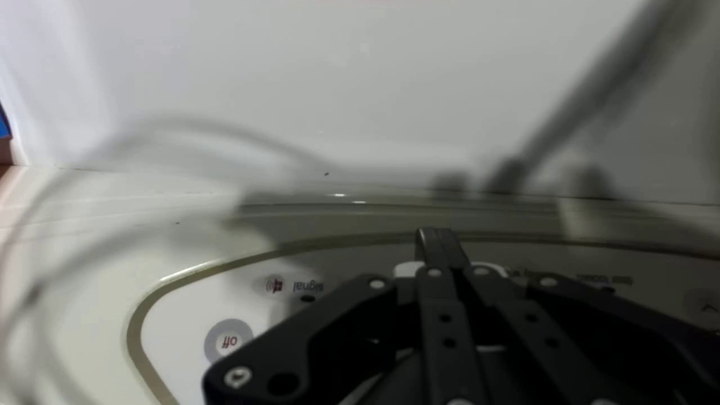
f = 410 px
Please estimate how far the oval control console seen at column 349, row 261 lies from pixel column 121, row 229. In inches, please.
4.0 inches

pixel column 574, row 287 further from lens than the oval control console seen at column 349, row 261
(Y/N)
N

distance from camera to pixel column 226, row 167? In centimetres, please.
19.9 centimetres

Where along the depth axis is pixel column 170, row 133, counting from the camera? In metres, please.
0.189 metres

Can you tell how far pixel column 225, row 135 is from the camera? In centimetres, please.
18.9 centimetres

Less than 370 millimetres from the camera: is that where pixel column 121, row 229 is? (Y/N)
Y

